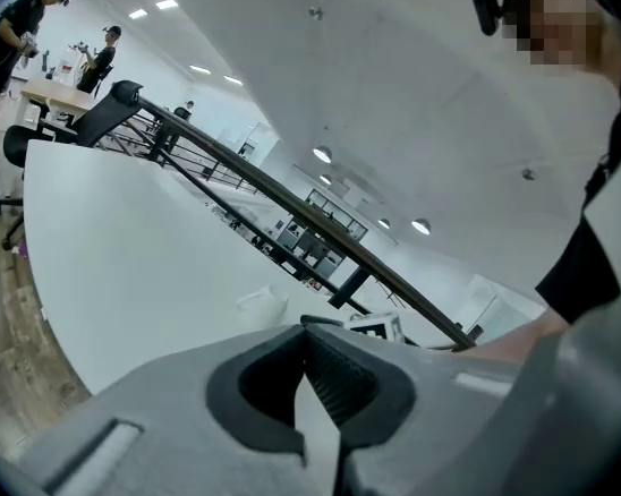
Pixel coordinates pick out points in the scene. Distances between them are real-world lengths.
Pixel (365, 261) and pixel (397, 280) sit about 176 mm from each other.
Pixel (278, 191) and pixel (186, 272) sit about 500 mm from each other.
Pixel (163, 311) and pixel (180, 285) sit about 75 mm from each other.
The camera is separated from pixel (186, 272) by 318 mm.
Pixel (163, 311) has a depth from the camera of 214 mm.
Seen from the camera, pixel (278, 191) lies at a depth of 702 mm.
